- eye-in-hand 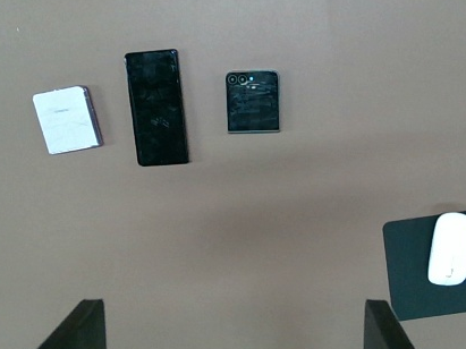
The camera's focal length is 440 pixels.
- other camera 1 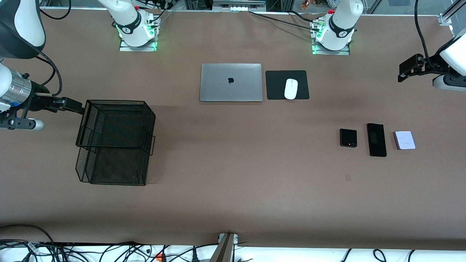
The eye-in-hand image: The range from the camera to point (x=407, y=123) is 59 centimetres.
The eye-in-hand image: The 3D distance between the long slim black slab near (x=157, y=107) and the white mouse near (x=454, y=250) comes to 46 centimetres.
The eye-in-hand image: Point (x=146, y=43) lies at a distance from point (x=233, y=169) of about 21 centimetres.
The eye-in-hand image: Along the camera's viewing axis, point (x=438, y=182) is 60 centimetres out.
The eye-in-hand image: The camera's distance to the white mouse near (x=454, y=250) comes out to 61 centimetres.
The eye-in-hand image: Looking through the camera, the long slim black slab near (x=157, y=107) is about 60 centimetres away.
